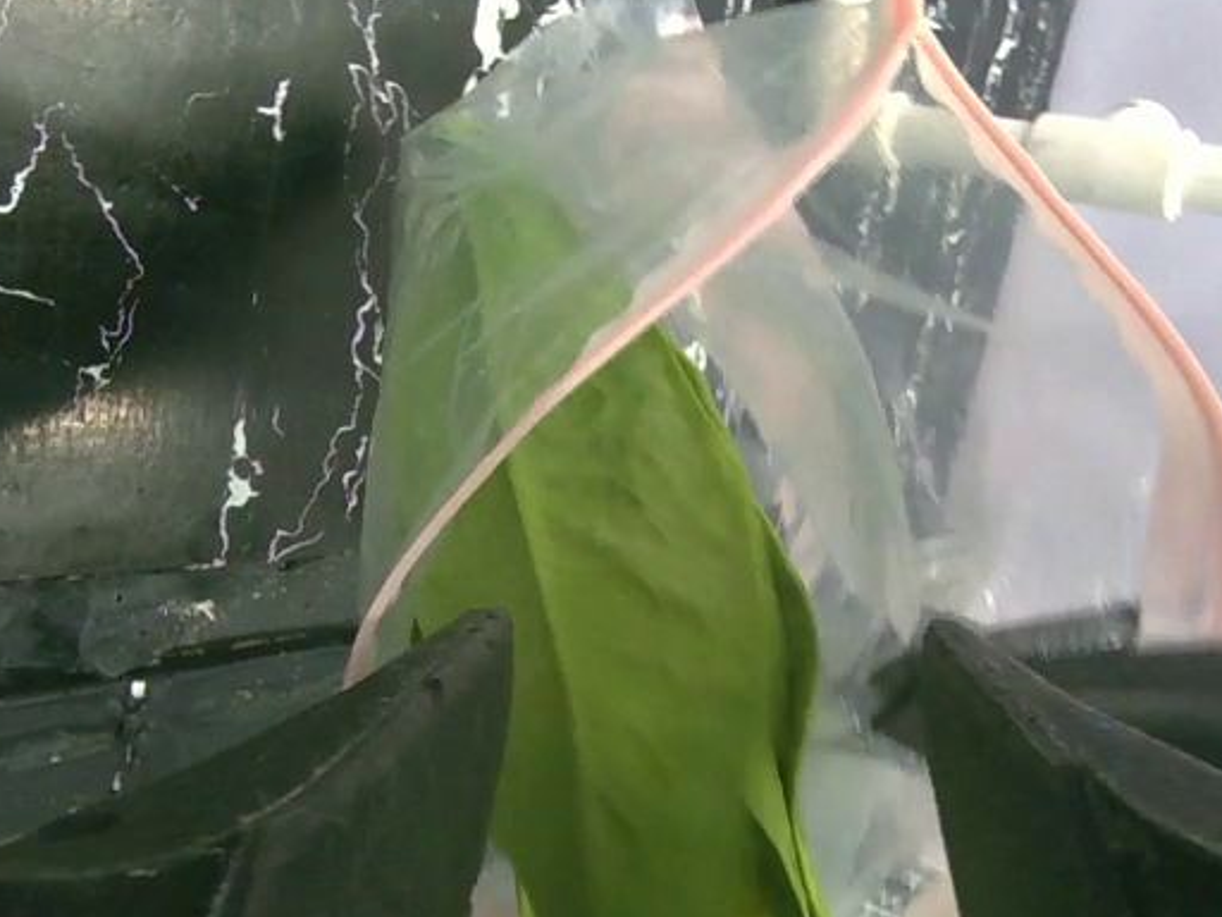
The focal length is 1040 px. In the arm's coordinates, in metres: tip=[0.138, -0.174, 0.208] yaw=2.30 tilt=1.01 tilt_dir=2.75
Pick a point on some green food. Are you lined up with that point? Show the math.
Green food: at (719, 899)
Spot straight below the gripper: (46, 359)
Gap right in the picture ≈ -0.015 m, ignoring height (the point only appears right of the landing spot because of the viewpoint)
Gap up in the picture ≈ -0.032 m
Picture right, in the arm's axes = (cos(yaw), sin(yaw)) = (cos(2.30), sin(2.30)) = (-0.666, 0.746)
Picture up, in the arm's axes = (-sin(yaw), cos(yaw)) = (-0.746, -0.666)
Move = gap right × picture right + gap up × picture up = -0.015 × (-0.666, 0.746) + (-0.032) × (-0.746, -0.666) = (0.034, 0.010) m
New position = tip + move = (0.138, -0.174) + (0.034, 0.010) = (0.172, -0.164) m
Distance to move = √(0.034² + 0.010²) = 0.035 m
Lined up (within 0.02 m)? 0.035 ≥ 0.02, so no
